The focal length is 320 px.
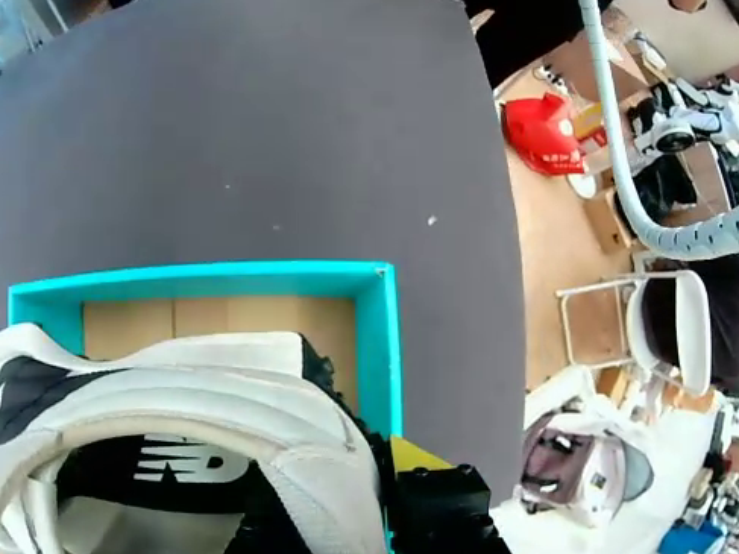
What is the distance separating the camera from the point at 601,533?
54.5 cm

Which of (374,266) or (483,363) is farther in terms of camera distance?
(483,363)

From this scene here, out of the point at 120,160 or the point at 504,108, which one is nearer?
the point at 120,160

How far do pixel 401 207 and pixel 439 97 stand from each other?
205mm

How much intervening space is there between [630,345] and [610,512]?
0.681 meters

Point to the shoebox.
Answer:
(378,336)

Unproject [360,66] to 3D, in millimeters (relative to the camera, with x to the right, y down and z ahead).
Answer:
(-13, -322, 411)

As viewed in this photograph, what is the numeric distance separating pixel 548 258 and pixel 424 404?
1270 millimetres

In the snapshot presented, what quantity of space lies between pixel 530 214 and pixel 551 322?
50.8 centimetres

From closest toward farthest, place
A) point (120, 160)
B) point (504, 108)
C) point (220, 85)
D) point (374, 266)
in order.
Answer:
point (374, 266) < point (120, 160) < point (220, 85) < point (504, 108)

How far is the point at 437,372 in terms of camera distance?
374 mm

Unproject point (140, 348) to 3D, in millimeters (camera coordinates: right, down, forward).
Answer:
(-268, 75, 298)

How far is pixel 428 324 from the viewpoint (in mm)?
379

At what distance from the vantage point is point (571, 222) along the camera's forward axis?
4.647 feet

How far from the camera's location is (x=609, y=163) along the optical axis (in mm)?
1249

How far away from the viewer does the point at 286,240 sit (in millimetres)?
357

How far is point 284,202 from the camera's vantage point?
362mm

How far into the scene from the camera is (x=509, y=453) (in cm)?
38.2
